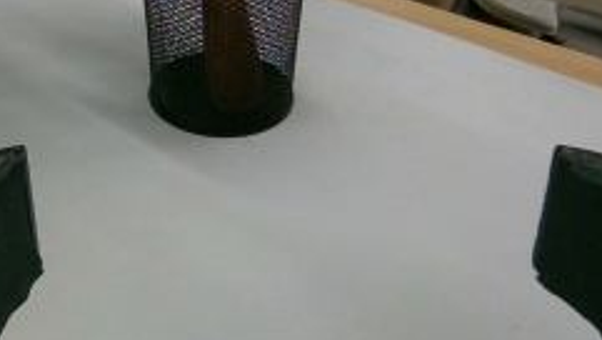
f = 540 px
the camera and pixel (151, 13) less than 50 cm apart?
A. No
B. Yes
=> B
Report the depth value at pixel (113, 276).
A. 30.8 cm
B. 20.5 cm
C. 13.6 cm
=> B
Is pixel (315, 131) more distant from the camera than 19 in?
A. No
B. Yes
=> A
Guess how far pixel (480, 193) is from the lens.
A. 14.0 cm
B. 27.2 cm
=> B
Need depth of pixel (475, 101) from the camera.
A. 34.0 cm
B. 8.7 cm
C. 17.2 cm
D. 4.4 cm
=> A
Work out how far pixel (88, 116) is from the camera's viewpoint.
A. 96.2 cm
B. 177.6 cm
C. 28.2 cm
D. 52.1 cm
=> C
